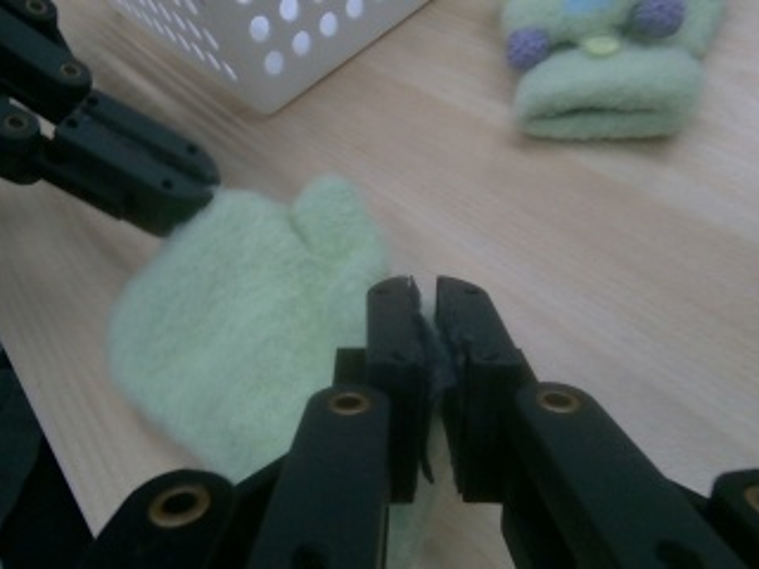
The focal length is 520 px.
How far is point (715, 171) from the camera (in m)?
0.161
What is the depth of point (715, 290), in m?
0.141
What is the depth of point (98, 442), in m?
0.161
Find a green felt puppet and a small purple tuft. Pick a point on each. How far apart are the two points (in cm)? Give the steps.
Green felt puppet: at (606, 53), depth: about 17.4 cm
Small purple tuft: at (527, 41), depth: about 18.7 cm
Offset across the image: about 2.5 cm
Depth offset = 18.7 - 17.4 = 1.3 cm
Distance = sqrt(offset across the image^2 + depth offset^2) = sqrt(2.5^2 + 1.3^2) = 2.8 cm
